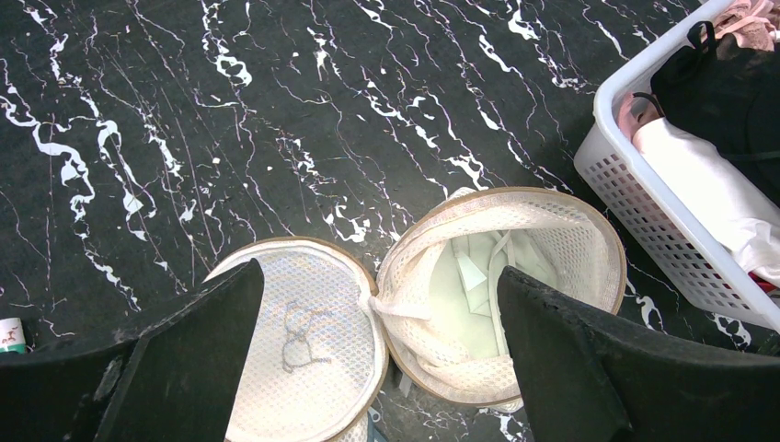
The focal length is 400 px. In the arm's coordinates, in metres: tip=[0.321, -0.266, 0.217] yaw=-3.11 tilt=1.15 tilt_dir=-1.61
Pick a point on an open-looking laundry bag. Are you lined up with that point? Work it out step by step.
Open-looking laundry bag: pixel (315, 368)
Going straight down, the gripper lands at: (346, 307)
Error right in the picture ~ -0.023 m
Error up in the picture ~ -0.047 m
Picture right, in the arm's axes = (cos(yaw), sin(yaw)) = (cos(-3.11), sin(-3.11)) = (-1.000, -0.032)
Picture up, in the arm's axes = (-sin(yaw), cos(yaw)) = (0.032, -1.000)
Move = error right * picture right + error up * picture up = -0.023 * (-1.000, -0.032) + (-0.047) * (0.032, -1.000) = (0.021, 0.048) m
Target = tip + move = (0.321, -0.266) + (0.021, 0.048) = (0.342, -0.218) m
Length of the move = sqrt(0.021**2 + 0.048**2) = 0.052 m
Lined up (within 0.02 m)? 0.052 >= 0.02, so no
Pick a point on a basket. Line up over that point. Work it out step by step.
Basket: pixel (675, 253)
Going straight down, the gripper lands at: (346, 307)
Error right in the picture ~ 0.283 m
Error up in the picture ~ 0.046 m
Picture right, in the arm's axes = (cos(yaw), sin(yaw)) = (cos(-3.11), sin(-3.11)) = (-1.000, -0.032)
Picture up, in the arm's axes = (-sin(yaw), cos(yaw)) = (0.032, -1.000)
Move = error right * picture right + error up * picture up = 0.283 * (-1.000, -0.032) + 0.046 * (0.032, -1.000) = (-0.282, -0.055) m
Target = tip + move = (0.321, -0.266) + (-0.282, -0.055) = (0.039, -0.321) m
Length of the move = sqrt((-0.282)**2 + (-0.055)**2) = 0.287 m
Lined up already (within 0.02 m)? 0.287 >= 0.02, so no
